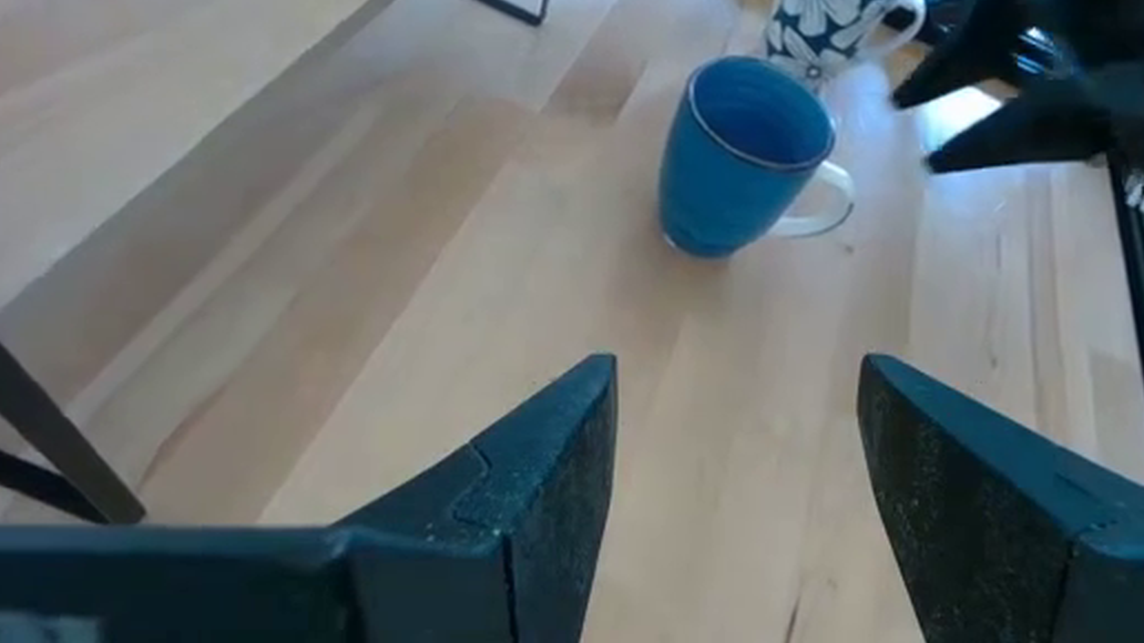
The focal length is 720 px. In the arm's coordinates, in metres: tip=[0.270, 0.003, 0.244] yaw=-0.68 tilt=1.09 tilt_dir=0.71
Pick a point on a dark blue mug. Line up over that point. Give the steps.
Dark blue mug: pixel (754, 127)
Spot straight below the gripper: below the image
Gap right in the image ≈ 0.100 m
Gap up in the image ≈ 0.294 m
Image right, in the arm's axes = (cos(yaw), sin(yaw)) = (cos(-0.68), sin(-0.68)) = (0.778, -0.629)
Image up, in the arm's axes = (-sin(yaw), cos(yaw)) = (0.629, 0.778)
Move = gap right × image right + gap up × image up = 0.100 × (0.778, -0.629) + 0.294 × (0.629, 0.778) = (0.263, 0.166) m
Target = tip + move = (0.270, 0.003) + (0.263, 0.166) = (0.533, 0.169) m
Distance to move = √(0.263² + 0.166²) = 0.311 m
Lined up before the move (within 0.02 m)? 0.311 ≥ 0.02, so no
